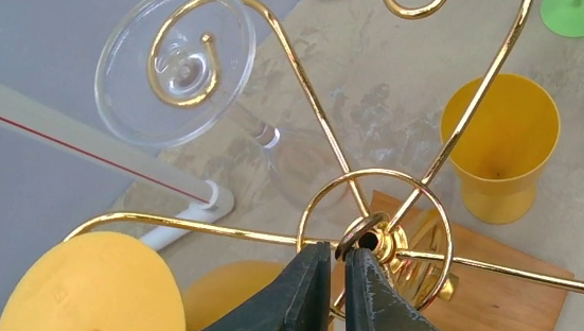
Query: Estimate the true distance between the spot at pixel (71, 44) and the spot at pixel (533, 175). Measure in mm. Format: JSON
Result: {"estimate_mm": 442}
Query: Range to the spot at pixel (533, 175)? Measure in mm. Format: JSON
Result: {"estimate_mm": 292}
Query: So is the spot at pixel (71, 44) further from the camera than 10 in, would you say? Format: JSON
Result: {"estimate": true}
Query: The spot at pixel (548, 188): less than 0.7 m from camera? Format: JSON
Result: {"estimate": true}
